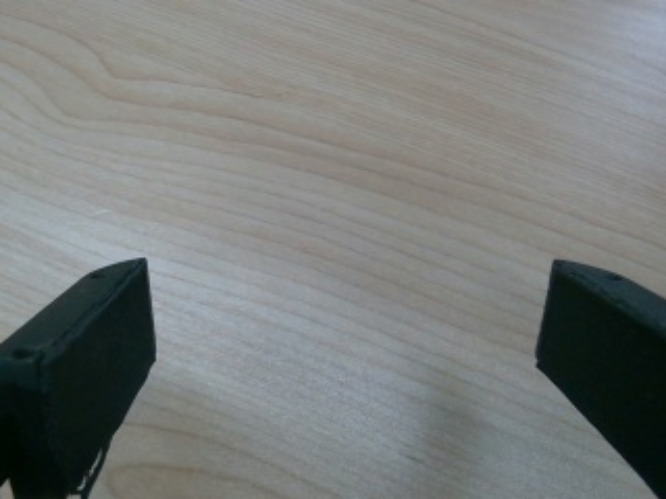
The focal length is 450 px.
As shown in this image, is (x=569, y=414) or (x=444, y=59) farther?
(x=444, y=59)

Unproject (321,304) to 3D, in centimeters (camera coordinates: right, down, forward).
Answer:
(-0.4, 1.6, 13.4)

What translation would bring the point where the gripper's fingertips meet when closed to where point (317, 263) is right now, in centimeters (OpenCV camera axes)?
(-0.7, -0.4, 2.8)

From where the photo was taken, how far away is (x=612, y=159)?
173 millimetres

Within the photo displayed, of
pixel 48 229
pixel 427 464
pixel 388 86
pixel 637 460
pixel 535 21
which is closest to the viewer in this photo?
pixel 637 460

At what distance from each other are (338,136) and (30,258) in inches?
4.34

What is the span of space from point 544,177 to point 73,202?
162 mm

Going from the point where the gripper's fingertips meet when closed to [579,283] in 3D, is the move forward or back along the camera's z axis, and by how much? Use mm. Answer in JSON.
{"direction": "back", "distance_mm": 27}

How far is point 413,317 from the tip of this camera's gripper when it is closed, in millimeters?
33

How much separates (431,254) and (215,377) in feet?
0.248

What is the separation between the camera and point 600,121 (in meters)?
0.183

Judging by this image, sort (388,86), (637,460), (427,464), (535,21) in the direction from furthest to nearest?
(535,21), (388,86), (427,464), (637,460)

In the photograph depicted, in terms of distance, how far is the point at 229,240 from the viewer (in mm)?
142

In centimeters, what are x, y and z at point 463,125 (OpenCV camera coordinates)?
(4.9, -4.7, 17.5)

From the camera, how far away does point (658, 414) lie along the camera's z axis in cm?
7.0

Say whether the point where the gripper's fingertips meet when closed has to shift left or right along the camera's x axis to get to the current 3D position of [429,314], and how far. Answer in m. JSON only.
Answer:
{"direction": "right", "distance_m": 0.027}

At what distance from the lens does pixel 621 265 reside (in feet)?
0.495

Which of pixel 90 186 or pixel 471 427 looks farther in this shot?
pixel 90 186

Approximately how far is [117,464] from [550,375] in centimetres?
10.2

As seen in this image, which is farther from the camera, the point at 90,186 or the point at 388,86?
the point at 388,86

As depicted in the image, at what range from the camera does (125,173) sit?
150 mm

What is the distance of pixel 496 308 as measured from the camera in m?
0.139

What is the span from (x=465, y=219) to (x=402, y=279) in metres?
0.032

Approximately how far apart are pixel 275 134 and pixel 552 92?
11.5 cm

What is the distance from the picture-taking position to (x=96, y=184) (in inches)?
5.80

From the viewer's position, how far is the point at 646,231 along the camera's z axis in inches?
6.25

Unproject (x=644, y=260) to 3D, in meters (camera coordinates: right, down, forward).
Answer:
(0.101, 0.004, 0.153)
